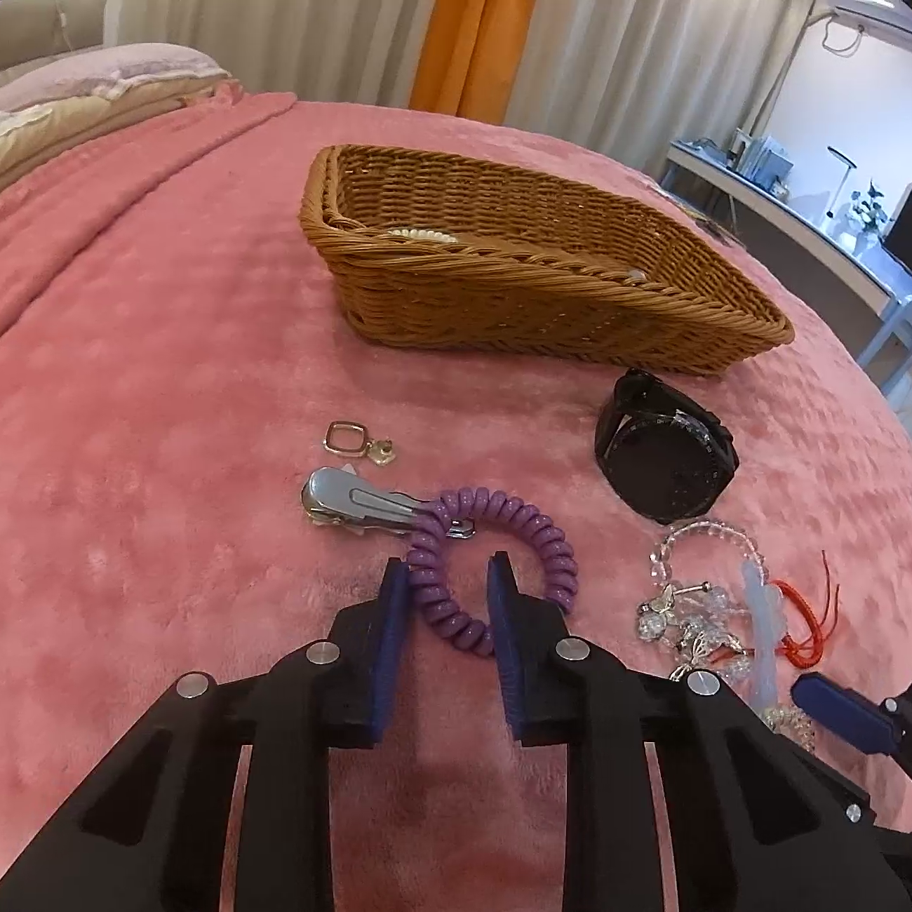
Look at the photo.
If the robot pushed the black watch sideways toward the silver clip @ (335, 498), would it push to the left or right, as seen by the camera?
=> left
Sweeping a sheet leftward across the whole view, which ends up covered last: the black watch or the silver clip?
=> the silver clip
